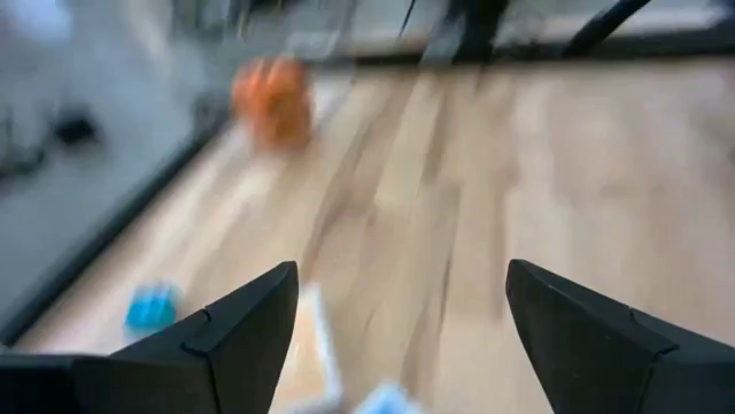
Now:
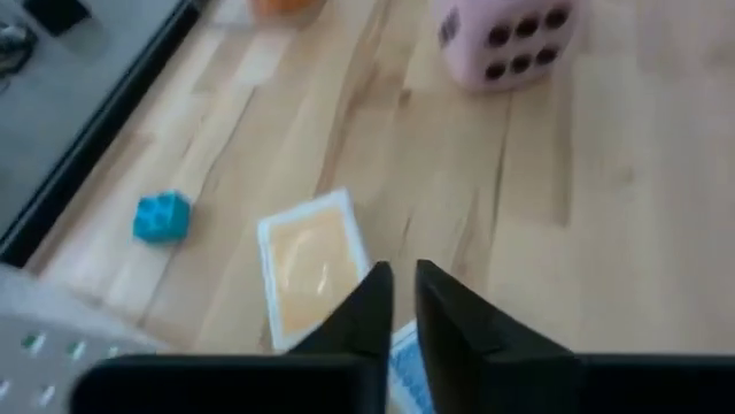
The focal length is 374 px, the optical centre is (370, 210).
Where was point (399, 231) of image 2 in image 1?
[361, 324]
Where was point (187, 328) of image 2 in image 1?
hidden
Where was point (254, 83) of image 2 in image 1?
[250, 196]
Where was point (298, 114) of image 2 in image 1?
[284, 223]
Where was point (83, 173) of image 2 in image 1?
[86, 264]
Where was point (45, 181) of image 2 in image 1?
[51, 269]
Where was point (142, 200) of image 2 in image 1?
[139, 289]
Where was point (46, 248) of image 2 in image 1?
[35, 332]
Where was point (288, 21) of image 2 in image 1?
[284, 149]
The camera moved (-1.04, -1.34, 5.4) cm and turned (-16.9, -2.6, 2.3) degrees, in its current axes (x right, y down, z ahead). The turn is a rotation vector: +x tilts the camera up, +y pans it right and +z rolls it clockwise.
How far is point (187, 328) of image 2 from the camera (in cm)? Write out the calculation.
Match in image 1: hidden, so can't triangulate
Depth by eye: about 24.7 cm
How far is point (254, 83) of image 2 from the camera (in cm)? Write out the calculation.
Match in image 1: (250, 196)
Lens distortion: small
With the camera's turn undone = (250, 196) rotated by (16.9, 2.6, -2.3) degrees = (260, 87)
Shift in x = 260 - 254 = 6 px, too small to triangulate
Depth by eye: about 35.8 cm
